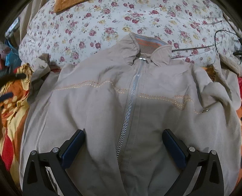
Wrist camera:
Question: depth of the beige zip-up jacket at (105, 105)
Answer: 10.8 centimeters

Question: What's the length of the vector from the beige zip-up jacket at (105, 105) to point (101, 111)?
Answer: 1.0 centimeters

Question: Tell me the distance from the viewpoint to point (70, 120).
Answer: 11.1 centimeters

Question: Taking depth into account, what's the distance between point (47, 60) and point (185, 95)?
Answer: 52.8 centimeters

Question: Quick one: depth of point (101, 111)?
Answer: 10.3 centimeters

